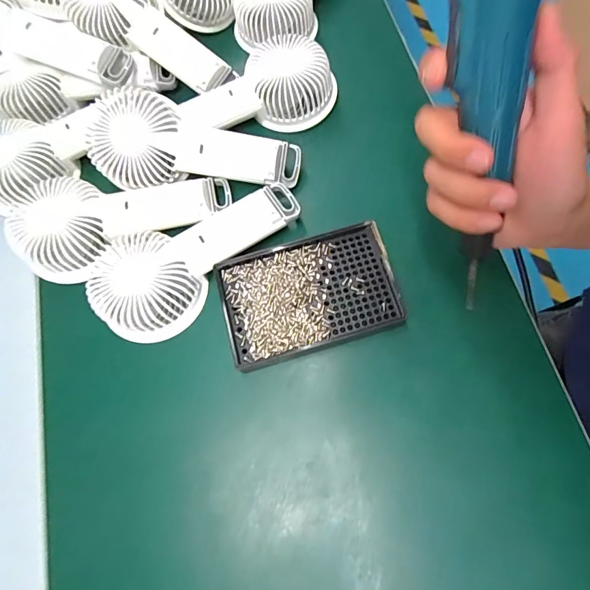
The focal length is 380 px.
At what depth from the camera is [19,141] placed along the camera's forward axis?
0.353m

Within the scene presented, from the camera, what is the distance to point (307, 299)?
309 mm

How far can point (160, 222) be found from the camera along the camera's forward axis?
1.098ft

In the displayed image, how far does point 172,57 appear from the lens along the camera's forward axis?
1.225ft

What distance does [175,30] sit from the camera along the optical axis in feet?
1.215

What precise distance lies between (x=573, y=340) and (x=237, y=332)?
0.339m

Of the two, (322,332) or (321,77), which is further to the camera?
(321,77)

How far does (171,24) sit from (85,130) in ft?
0.430

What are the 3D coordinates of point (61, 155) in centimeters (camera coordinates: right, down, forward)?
(-21.0, -12.8, 36.0)

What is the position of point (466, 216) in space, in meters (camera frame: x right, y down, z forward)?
(0.103, -0.047, 0.220)

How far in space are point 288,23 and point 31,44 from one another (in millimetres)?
236

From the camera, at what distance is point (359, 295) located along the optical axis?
1.006 feet

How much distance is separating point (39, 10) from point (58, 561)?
0.484m

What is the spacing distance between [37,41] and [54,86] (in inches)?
1.43

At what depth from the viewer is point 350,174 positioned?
36.1 cm

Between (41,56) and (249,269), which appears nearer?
(249,269)

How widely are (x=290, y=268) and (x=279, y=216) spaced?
45 mm

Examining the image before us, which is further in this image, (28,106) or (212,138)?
(28,106)

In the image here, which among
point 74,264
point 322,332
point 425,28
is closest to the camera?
point 322,332

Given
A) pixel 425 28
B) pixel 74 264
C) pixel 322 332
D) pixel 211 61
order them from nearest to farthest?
pixel 322 332, pixel 74 264, pixel 211 61, pixel 425 28

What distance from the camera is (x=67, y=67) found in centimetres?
36.1

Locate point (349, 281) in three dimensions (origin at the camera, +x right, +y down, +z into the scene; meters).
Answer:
(0.046, -0.012, 0.311)

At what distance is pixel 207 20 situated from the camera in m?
0.402
